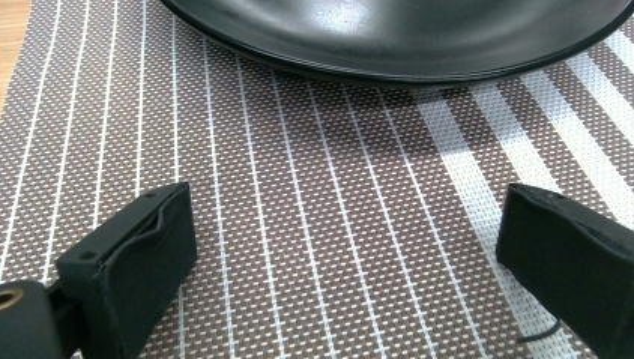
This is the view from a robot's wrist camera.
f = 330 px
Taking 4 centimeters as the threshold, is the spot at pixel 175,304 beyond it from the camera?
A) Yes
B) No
A) Yes
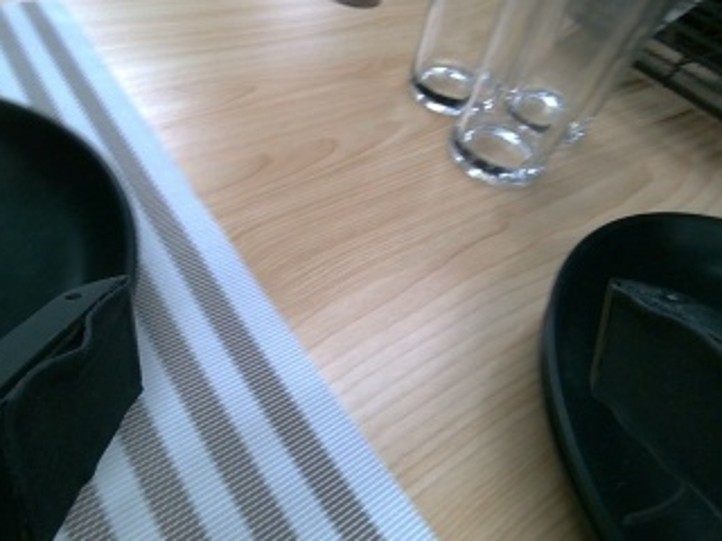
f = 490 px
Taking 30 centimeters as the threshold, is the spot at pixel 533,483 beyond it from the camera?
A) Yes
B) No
B) No
